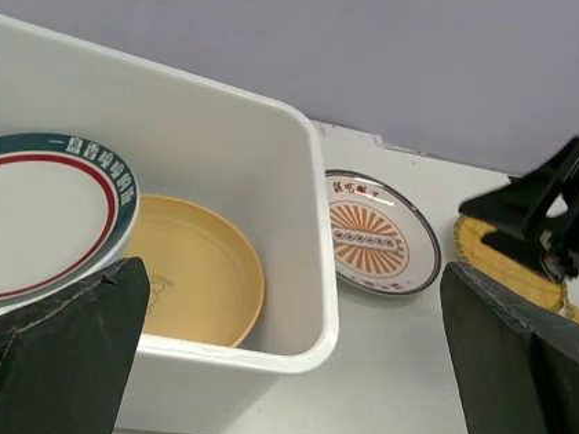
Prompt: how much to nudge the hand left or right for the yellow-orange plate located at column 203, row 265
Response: Left 9.2 cm

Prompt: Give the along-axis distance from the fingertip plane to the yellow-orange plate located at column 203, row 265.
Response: 18.7 cm

